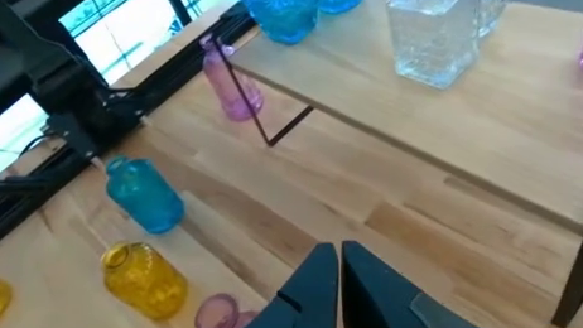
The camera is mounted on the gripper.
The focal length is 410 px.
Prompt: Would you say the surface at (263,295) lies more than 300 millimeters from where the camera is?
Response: Yes.

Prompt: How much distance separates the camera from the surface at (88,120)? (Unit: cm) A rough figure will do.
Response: 68

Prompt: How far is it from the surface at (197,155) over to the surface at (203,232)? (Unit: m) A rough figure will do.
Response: 0.15

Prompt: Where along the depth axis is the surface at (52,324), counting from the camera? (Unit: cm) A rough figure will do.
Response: 50

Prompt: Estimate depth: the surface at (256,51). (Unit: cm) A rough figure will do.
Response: 48

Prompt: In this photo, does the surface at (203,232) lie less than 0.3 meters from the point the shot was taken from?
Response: No.

